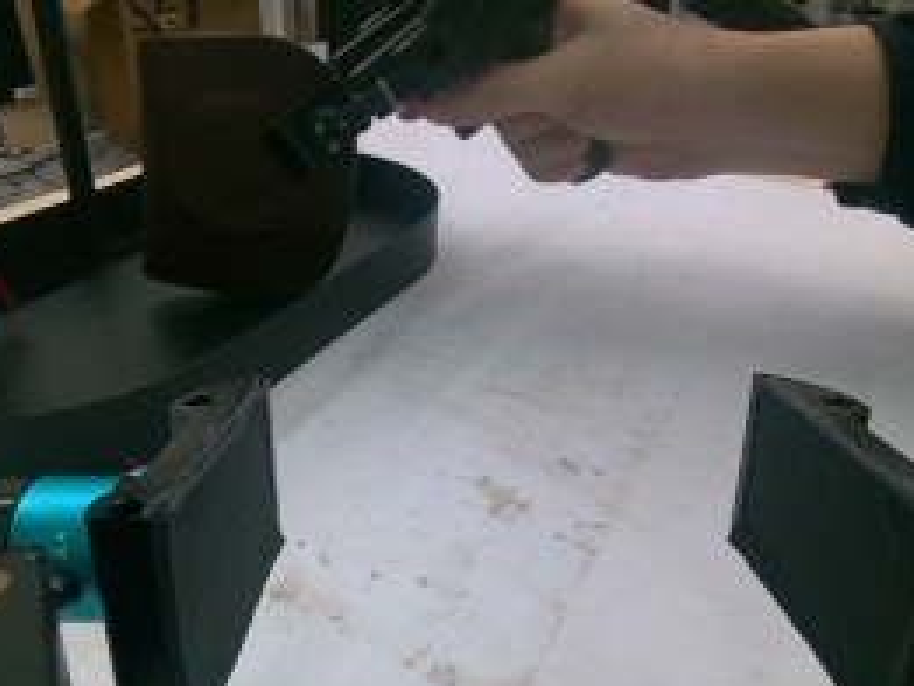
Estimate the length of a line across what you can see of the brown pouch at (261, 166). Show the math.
True size ≈ 8.5 cm
Edges: (145, 166), (355, 166)
Size in pixels = 355 - 145 = 210 px
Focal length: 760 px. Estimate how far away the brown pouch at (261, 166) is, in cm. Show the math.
Distance = focal length * true size / size in pixels = 760 * 8.5 / 210 = 30.8 cm
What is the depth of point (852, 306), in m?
0.377
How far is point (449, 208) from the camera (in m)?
0.464
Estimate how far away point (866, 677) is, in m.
0.081
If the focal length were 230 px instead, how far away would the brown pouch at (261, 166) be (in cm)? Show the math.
Distance = focal length * true size / size in pixels = 230 * 8.5 / 210 = 9.3 cm
